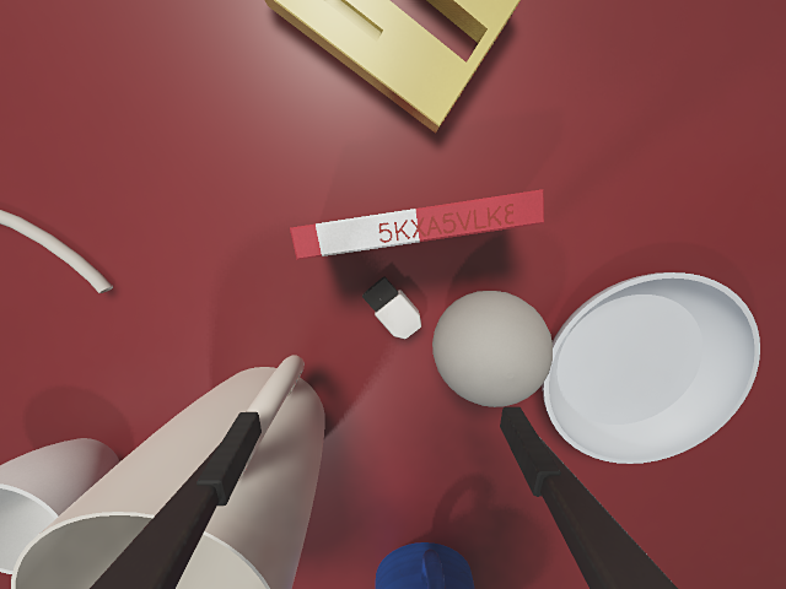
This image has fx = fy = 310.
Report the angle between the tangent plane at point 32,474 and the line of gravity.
4°
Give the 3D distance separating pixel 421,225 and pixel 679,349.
7.1 inches
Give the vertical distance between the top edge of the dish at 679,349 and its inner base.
0.6 inches
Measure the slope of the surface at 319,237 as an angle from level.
0°
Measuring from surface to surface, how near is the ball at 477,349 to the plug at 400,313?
0.4 inches
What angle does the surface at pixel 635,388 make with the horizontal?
0°
